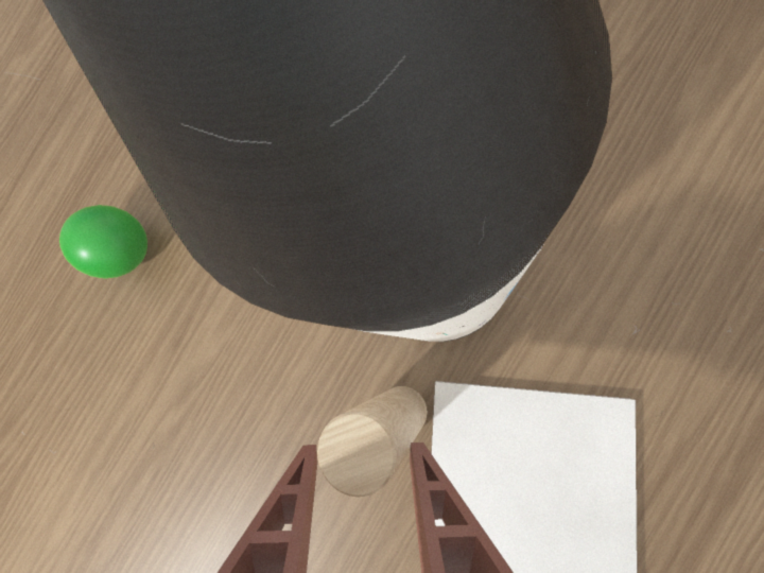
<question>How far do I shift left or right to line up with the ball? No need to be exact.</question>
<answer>left: 13 cm</answer>
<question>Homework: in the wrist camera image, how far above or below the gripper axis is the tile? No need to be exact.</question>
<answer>down: 3 cm</answer>
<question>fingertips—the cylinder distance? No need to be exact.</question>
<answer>approximately 3 cm</answer>
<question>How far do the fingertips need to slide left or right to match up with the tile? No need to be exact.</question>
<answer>right: 8 cm</answer>
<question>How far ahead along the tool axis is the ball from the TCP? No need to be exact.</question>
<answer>approximately 10 cm</answer>
